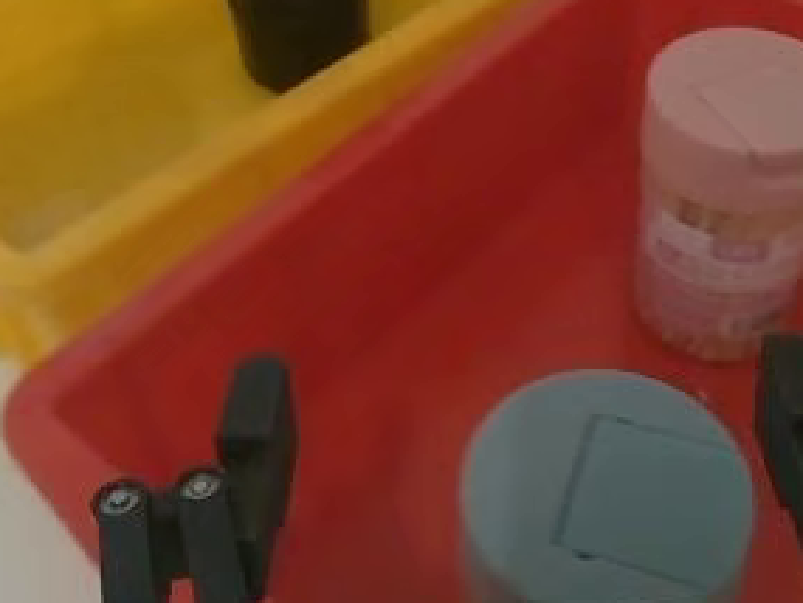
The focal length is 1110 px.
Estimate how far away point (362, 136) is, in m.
0.28
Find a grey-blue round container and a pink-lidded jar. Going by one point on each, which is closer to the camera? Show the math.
Grey-blue round container: at (612, 486), depth ≈ 18.6 cm
Pink-lidded jar: at (733, 187), depth ≈ 26.1 cm
Compare the depths: 18.6 < 26.1
Closer to the camera: grey-blue round container
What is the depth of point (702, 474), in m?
0.19
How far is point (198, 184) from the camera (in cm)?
26.6
